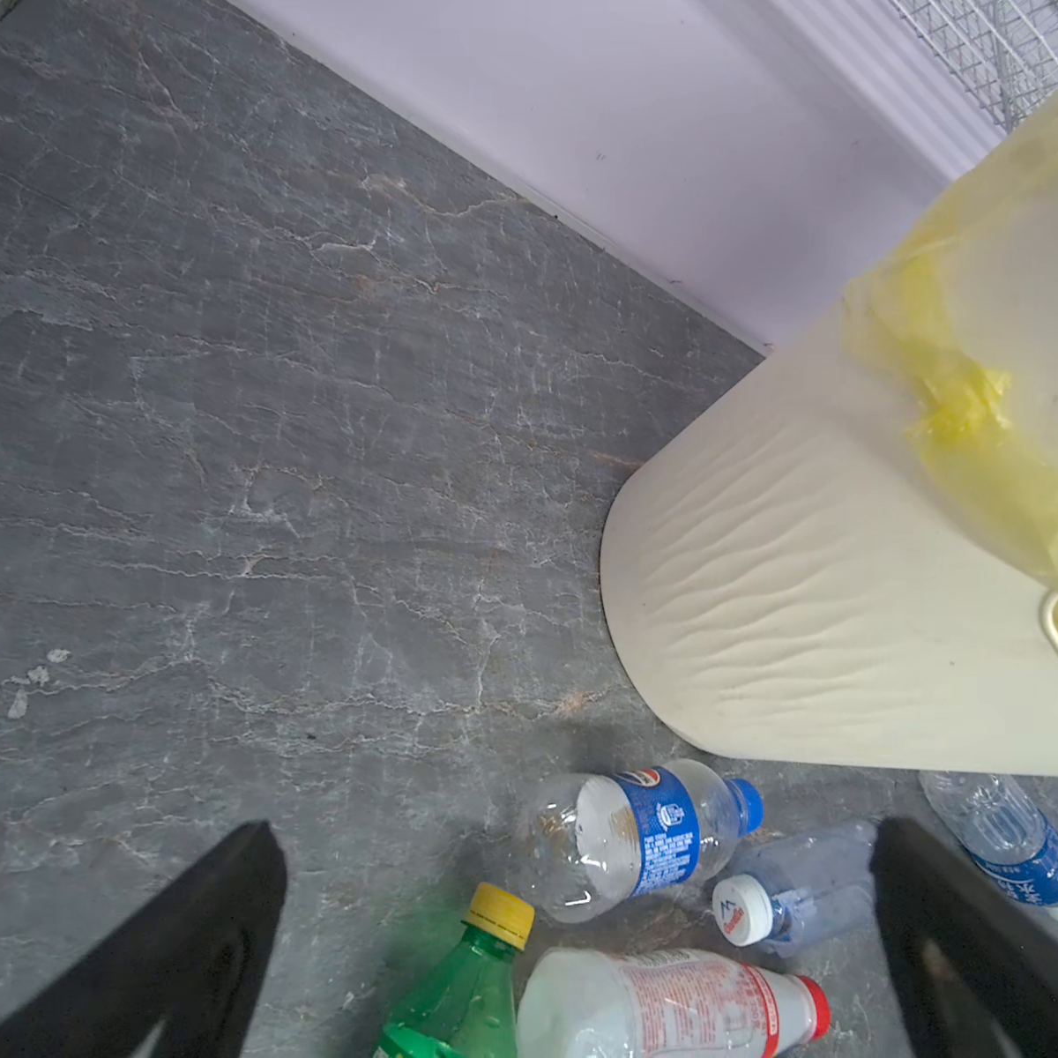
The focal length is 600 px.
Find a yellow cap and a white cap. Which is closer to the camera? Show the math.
Yellow cap: pixel (503, 916), depth ≈ 27.4 cm
White cap: pixel (739, 894), depth ≈ 34.6 cm
Compare the depths: 27.4 < 34.6
Answer: yellow cap
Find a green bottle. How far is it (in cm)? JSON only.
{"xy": [450, 1019], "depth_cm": 24.5}
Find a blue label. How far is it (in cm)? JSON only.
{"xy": [668, 824], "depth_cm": 31.3}
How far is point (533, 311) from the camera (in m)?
0.458
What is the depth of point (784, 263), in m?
0.555
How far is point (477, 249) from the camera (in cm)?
45.0
